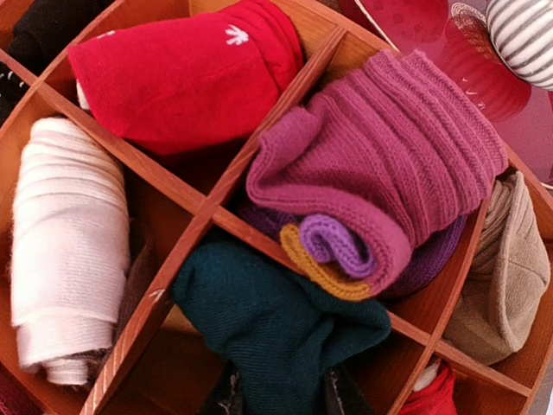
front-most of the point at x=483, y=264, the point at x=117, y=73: point at x=117, y=73
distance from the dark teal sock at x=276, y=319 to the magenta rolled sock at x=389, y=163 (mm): 53
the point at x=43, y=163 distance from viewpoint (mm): 76
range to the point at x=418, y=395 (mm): 79
